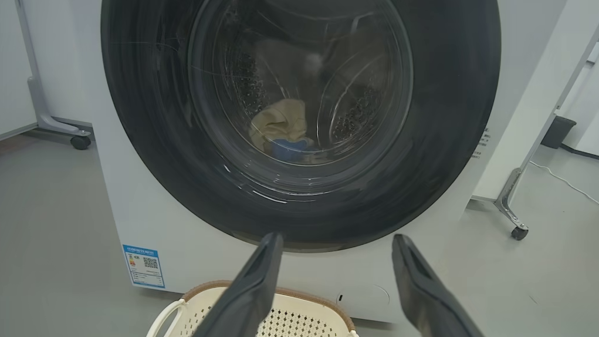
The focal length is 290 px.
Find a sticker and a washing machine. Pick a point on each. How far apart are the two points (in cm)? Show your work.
Sticker: at (144, 264), depth ≈ 53.8 cm
Washing machine: at (232, 148), depth ≈ 43.5 cm
Offset in the image plane ≈ 28.8 cm
Depth offset = 53.8 − 43.5 = 10.3 cm
Distance = √(offset in the image plane² + depth offset²) = √(28.8² + 10.3²) = 30.6 cm
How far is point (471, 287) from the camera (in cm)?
82.3
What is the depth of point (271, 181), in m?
0.456
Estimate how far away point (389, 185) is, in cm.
41.4
